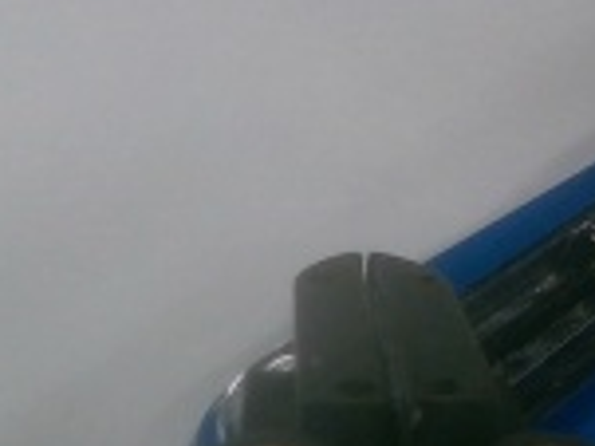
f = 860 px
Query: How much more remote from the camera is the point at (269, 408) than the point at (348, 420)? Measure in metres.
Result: 0.027 meters
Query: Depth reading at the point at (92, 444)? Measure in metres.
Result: 0.145 meters
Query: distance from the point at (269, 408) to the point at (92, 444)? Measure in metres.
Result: 0.050 meters
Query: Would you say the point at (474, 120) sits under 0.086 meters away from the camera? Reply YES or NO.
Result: NO
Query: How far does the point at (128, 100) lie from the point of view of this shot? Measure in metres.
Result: 0.207 meters
